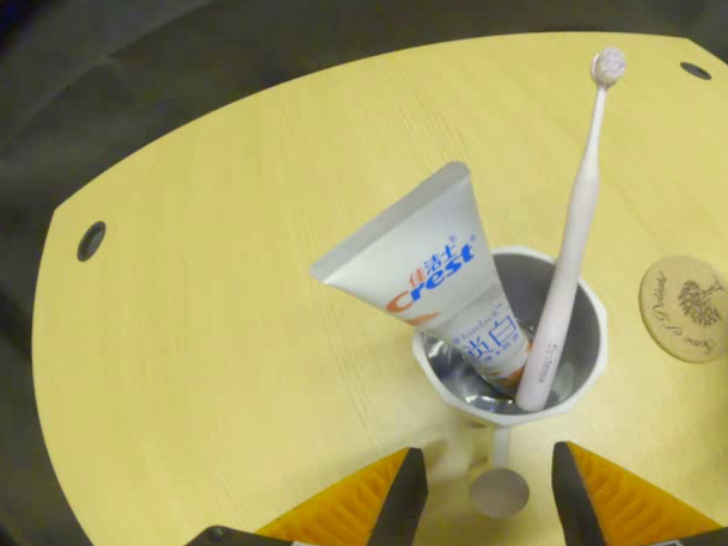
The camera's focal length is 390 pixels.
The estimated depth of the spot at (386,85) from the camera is 44.0 cm.
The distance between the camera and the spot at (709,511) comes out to 12.4 cm.
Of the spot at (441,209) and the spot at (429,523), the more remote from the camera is the spot at (429,523).
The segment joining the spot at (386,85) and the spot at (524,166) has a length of 24.3 cm.
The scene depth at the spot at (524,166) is 31.1 cm.
